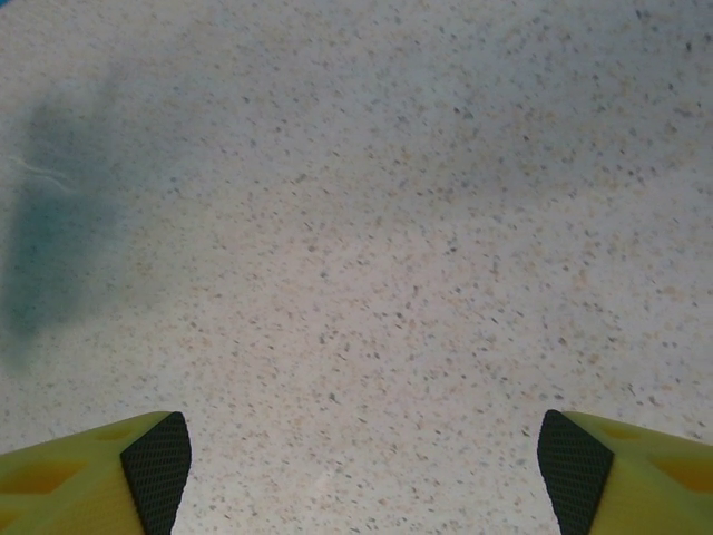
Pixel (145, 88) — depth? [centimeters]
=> I'd say 33.4 cm.
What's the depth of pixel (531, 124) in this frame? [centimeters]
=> Around 20.9 cm.
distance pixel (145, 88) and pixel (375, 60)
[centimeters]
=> The distance is about 19.5 cm.
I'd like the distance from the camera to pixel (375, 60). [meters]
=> About 0.249 m from the camera.
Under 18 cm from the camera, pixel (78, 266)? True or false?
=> false
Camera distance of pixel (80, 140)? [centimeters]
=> 36.2 cm or so.
